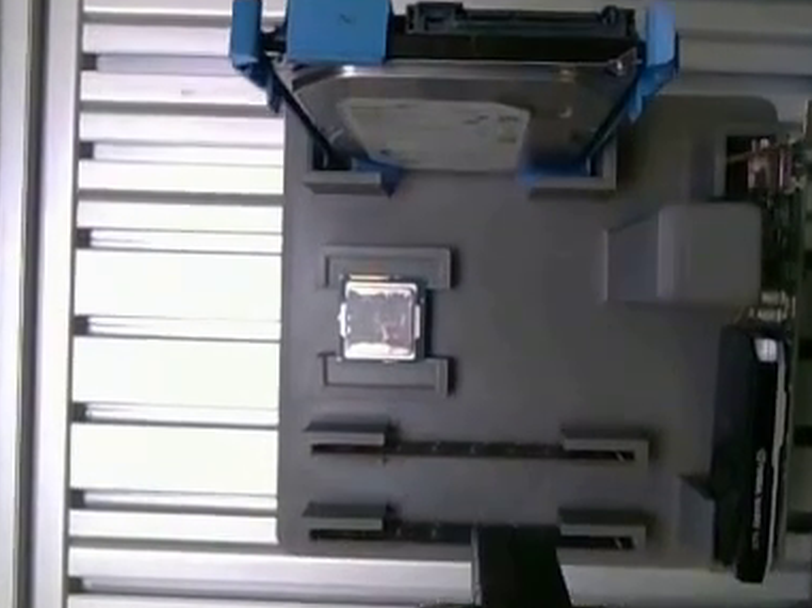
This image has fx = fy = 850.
Camera-to-small square silver processor chip at pixel [380, 308] range? (in millimetres) Just the number.
Answer:
359
The small square silver processor chip at pixel [380, 308]: how wide? (in millimetres) Just the number.
Answer:
35
